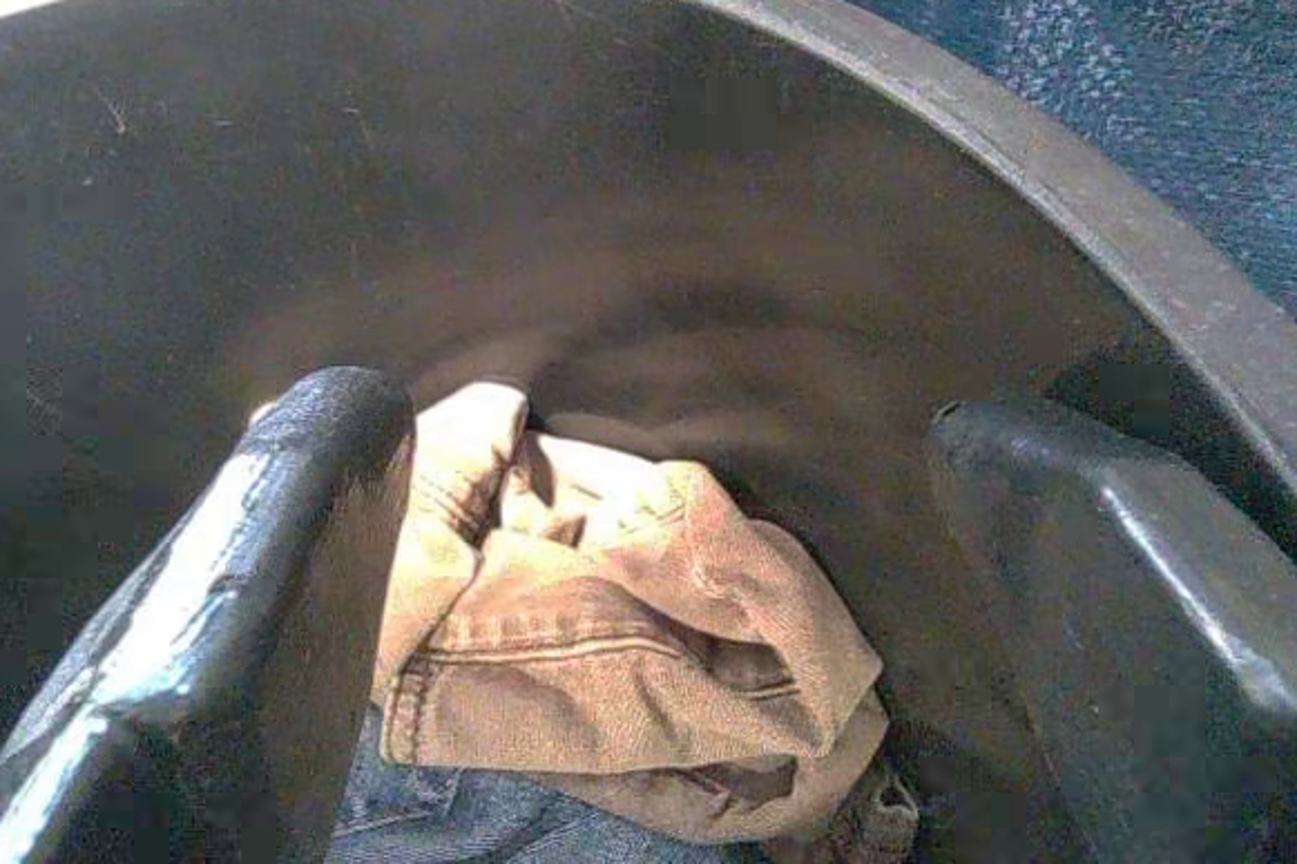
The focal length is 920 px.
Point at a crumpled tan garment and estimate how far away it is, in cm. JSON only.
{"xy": [621, 641], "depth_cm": 20.0}
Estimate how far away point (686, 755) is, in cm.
19.5
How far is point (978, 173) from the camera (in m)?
0.101
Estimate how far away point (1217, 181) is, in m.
0.184
